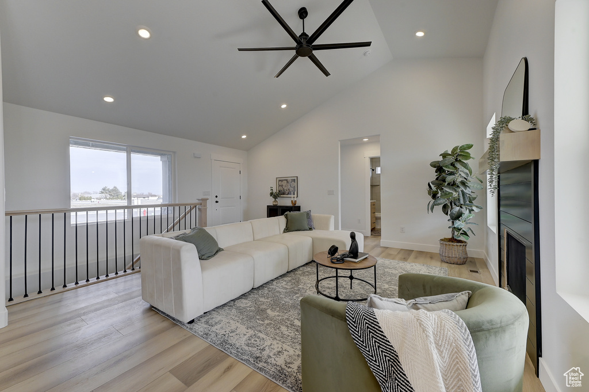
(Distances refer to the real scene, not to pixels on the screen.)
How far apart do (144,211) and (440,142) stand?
588 centimetres

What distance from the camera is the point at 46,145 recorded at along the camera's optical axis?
381 cm

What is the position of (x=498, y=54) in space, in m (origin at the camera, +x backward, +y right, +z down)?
(-2.84, 2.38, -1.64)

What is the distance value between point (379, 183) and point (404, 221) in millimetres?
3369

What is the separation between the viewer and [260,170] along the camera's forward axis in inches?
280

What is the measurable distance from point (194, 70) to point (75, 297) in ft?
11.1

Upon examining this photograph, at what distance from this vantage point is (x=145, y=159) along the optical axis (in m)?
5.13

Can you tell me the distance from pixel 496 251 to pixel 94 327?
451cm

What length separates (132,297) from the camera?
2.72 m

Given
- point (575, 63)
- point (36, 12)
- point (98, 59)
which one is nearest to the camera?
point (575, 63)

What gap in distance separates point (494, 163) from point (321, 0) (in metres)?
2.88

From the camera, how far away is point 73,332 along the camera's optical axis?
202cm

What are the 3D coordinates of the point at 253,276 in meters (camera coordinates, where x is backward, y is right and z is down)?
(-2.79, -0.46, 0.91)

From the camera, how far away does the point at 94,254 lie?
4281mm

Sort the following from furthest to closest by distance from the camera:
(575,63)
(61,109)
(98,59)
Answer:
(61,109)
(98,59)
(575,63)

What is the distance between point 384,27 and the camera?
3859 mm

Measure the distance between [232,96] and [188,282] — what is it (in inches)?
145

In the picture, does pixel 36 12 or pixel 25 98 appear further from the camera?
pixel 25 98

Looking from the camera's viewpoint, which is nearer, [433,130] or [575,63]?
[575,63]

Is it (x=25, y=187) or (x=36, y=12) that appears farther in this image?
(x=25, y=187)

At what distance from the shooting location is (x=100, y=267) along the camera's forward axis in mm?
4406

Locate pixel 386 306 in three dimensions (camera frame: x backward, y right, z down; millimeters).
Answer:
(-1006, 380, 455)

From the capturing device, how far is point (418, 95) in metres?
4.65
